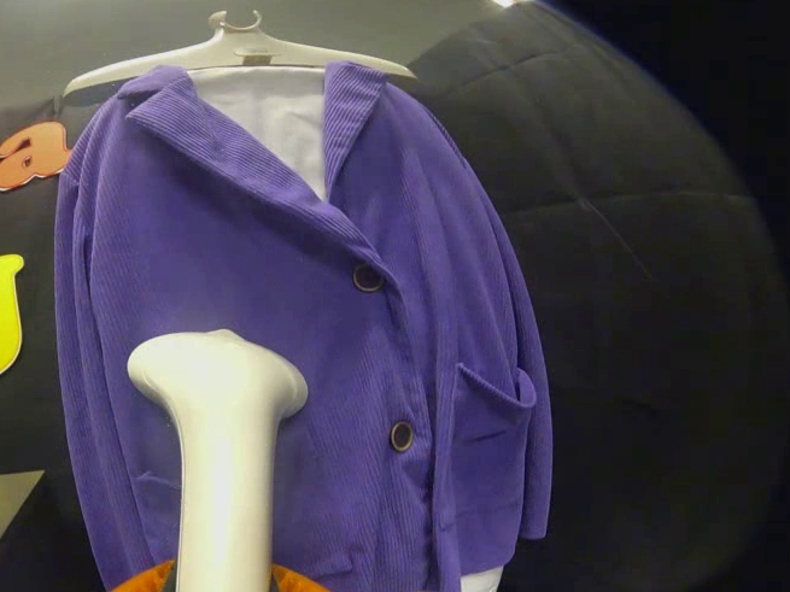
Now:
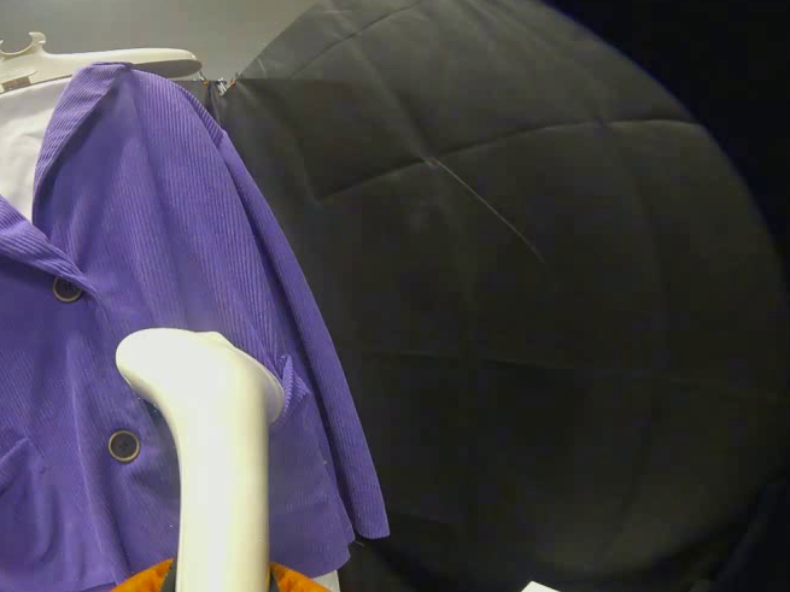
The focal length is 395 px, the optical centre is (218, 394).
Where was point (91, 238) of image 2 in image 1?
[385, 233]
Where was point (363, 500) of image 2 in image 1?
[537, 504]
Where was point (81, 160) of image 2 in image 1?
[366, 156]
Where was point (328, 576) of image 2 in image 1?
[494, 571]
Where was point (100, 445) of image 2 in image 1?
[387, 434]
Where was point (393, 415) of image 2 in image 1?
hidden
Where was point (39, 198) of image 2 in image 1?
[336, 183]
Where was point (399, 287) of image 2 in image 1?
[544, 314]
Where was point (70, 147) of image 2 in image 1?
[358, 141]
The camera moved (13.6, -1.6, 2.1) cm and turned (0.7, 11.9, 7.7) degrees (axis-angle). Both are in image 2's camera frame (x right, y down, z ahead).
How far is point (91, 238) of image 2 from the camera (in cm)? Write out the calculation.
Match in image 1: (385, 233)
Lens distortion: too large to triangulate
Estimated depth ≈ 24.4 cm
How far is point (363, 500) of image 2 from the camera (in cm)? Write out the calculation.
Match in image 1: (537, 504)
Lens distortion: too large to triangulate
Estimated depth ≈ 31.4 cm
